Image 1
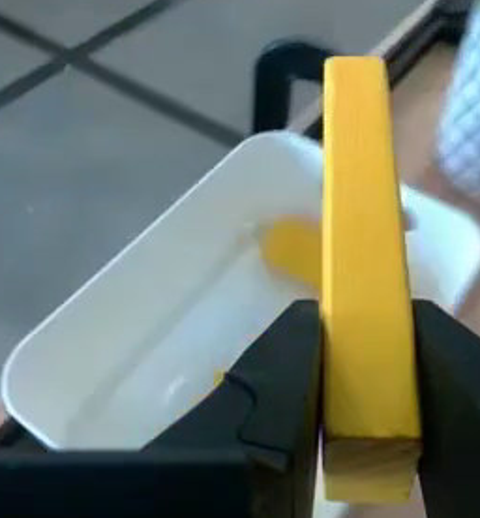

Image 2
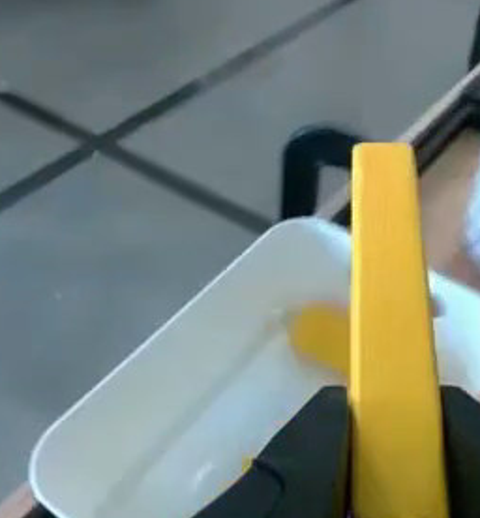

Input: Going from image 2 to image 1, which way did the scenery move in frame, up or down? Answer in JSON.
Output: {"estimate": "up"}
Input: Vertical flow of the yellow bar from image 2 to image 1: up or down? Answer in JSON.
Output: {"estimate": "up"}
